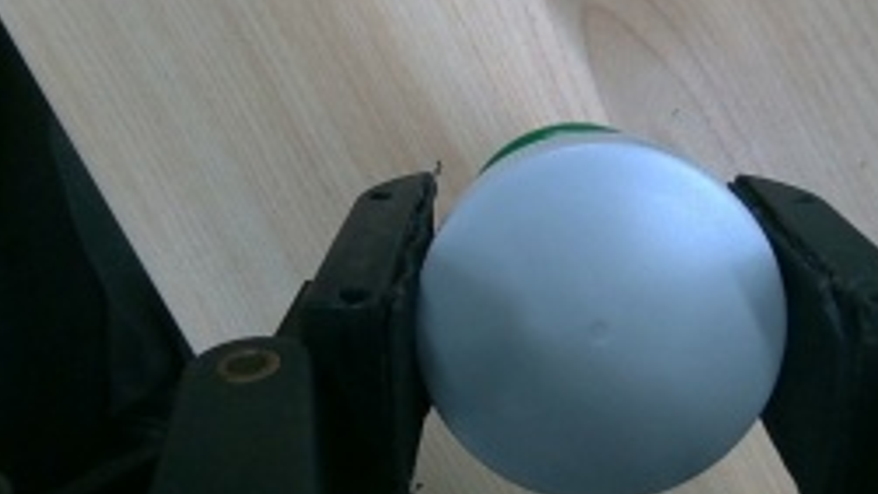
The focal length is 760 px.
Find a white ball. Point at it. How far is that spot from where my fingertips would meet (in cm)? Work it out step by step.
Where the fingertips would meet: pixel (576, 229), depth ≈ 11.2 cm
White ball: pixel (599, 317), depth ≈ 7.9 cm
Ahead = object depth − fingertip depth = 7.9 − 11.2 = -3.3 cm
Right of the fingertips ≈ 0.0 cm
Down from the fingertips ≈ 0.7 cm
Total distance = √(ahead² + right² + down²) = √((-3.3)² + 0.0² + 0.7²) = 3.4 cm
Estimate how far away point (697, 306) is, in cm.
7.9
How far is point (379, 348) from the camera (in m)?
0.072
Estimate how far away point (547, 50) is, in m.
0.192
